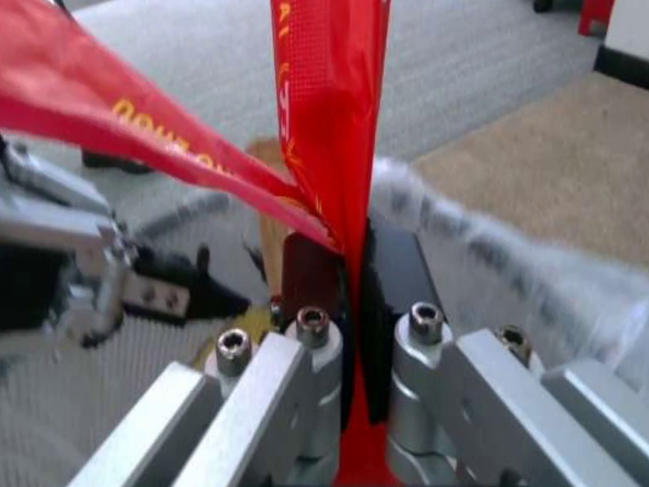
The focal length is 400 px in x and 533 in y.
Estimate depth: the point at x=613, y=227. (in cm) around 70 cm
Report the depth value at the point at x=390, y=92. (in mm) around 1120 mm
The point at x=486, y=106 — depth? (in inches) around 40 in
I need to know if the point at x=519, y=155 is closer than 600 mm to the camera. no
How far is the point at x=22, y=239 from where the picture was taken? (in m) around 0.11 m
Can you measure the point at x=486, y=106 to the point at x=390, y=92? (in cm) around 26 cm
